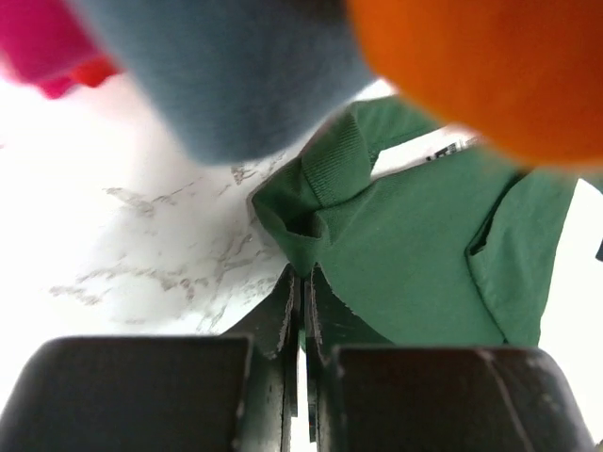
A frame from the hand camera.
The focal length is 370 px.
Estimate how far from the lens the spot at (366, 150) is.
Depth: 6.5 inches.
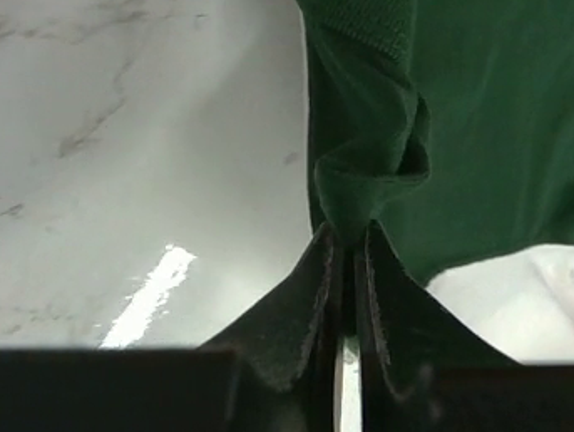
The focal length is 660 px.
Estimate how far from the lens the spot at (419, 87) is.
Depth: 9.2 inches.
